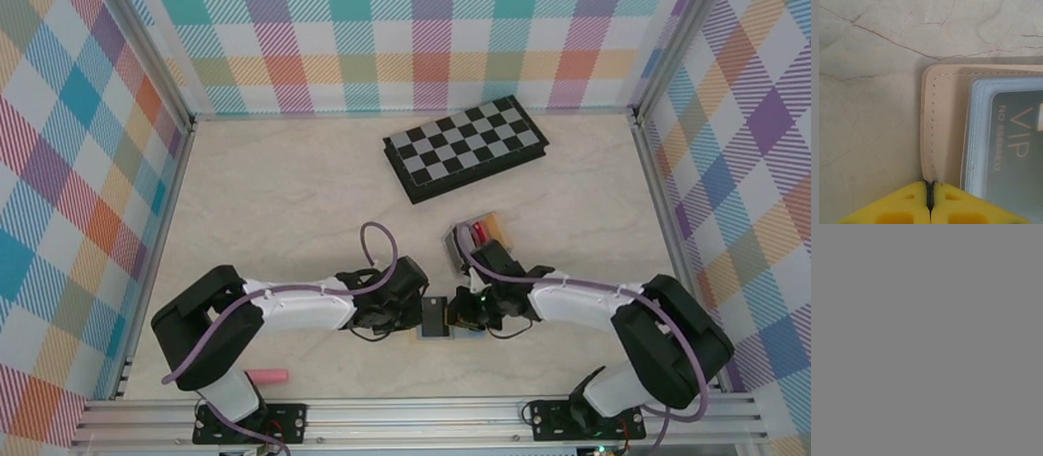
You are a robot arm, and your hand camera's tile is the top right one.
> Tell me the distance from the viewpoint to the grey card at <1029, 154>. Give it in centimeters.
Approximately 10.5 cm.
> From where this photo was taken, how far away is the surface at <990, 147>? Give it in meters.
It's about 0.098 m away.
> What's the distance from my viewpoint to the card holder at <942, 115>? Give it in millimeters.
Roughly 91 mm.
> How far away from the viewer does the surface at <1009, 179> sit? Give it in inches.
It's about 4.1 in away.
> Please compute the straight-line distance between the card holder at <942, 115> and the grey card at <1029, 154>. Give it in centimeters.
My estimate is 4.3 cm.
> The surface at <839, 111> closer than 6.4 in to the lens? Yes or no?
Yes.
